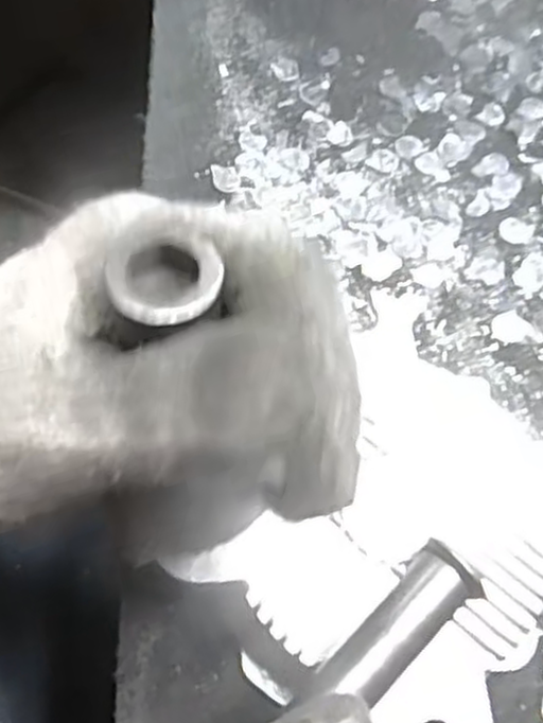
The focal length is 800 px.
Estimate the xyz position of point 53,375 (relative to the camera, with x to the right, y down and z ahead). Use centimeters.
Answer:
(-4.6, 0.3, 16.5)

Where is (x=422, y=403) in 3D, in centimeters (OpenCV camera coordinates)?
(5.8, 1.6, 31.5)

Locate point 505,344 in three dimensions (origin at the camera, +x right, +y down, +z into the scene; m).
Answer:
(0.107, -0.009, 0.375)

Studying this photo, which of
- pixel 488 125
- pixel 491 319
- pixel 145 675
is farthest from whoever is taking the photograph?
pixel 488 125

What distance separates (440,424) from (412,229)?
121mm

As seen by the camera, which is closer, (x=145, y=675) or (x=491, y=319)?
(x=145, y=675)

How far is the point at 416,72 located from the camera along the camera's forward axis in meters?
0.436

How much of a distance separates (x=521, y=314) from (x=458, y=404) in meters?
0.088

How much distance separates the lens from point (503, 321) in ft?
1.247

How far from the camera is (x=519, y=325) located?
0.380m

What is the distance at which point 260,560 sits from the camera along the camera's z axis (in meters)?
0.284

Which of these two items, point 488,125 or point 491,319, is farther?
point 488,125

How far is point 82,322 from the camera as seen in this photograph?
0.579 ft

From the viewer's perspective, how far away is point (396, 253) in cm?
38.9

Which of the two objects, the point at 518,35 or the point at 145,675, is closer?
the point at 145,675

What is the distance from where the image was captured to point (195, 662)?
309 mm

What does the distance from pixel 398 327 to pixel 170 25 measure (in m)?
0.226

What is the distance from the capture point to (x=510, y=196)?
1.345 ft

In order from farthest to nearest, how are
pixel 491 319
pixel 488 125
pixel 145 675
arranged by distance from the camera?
pixel 488 125, pixel 491 319, pixel 145 675

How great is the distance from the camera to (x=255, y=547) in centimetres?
28.4

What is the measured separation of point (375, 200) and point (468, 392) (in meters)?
0.124

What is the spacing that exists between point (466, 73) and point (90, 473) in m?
0.360

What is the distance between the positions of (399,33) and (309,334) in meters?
0.346
